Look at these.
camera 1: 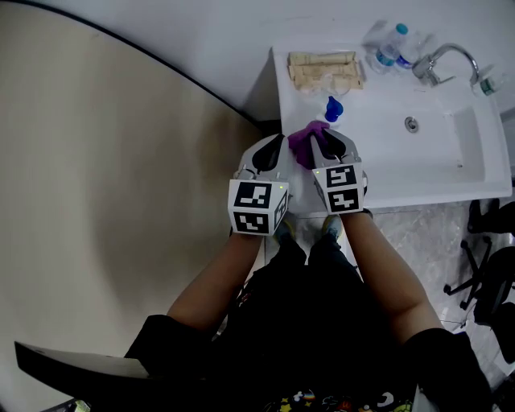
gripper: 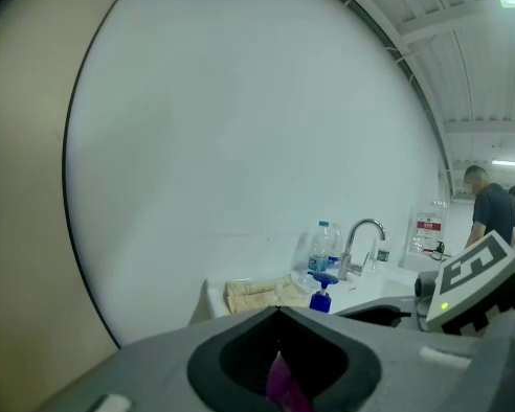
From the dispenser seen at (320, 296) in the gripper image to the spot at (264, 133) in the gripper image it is 17.0 inches.
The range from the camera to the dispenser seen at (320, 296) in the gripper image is 7.5 inches.
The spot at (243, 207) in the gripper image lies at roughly 17.1 inches from the camera.
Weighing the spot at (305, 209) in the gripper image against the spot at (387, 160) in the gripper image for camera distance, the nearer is the spot at (305, 209) in the gripper image.
